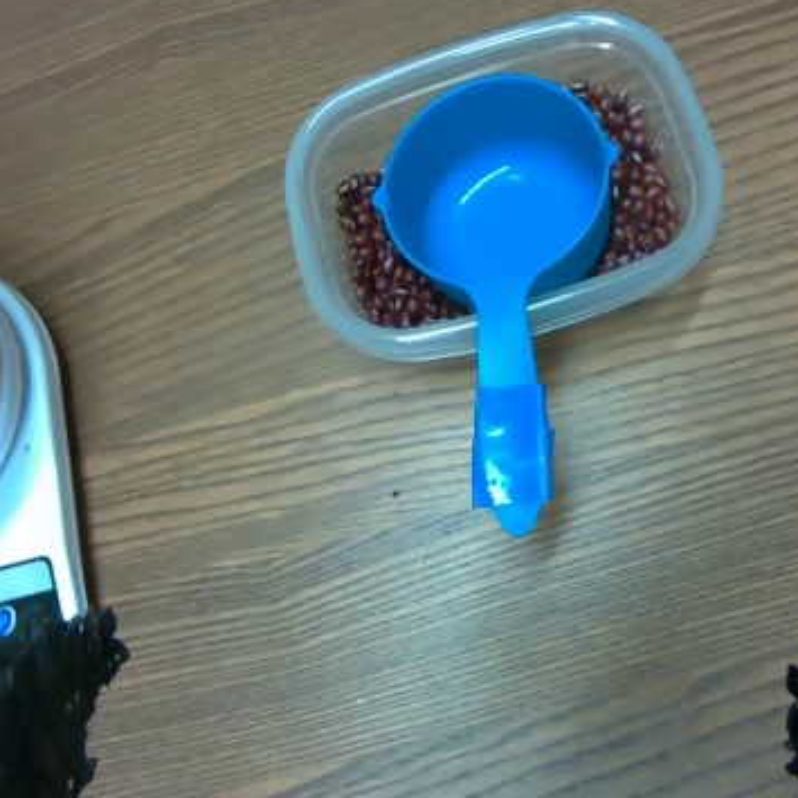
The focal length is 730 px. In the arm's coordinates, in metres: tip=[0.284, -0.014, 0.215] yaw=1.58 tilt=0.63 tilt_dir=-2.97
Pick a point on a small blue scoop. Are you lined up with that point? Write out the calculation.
Small blue scoop: pixel (493, 194)
Spot straight below the gripper: (520, 571)
Error right in the image: about -0.010 m
Error up in the image: about 0.160 m
Image right, in the arm's axes = (cos(yaw), sin(yaw)) = (cos(1.58), sin(1.58)) = (-0.009, 1.000)
Image up, in the arm's axes = (-sin(yaw), cos(yaw)) = (-1.000, -0.009)
Move = error right * image right + error up * image up = -0.010 * (-0.009, 1.000) + 0.160 * (-1.000, -0.009) = (-0.160, -0.011) m
New position = tip + move = (0.284, -0.014) + (-0.160, -0.011) = (0.124, -0.025) m
Length of the move = sqrt((-0.160)^2 + (-0.011)^2) = 0.160 m
Lined up (within 0.02 m)? 0.160 >= 0.02, so no
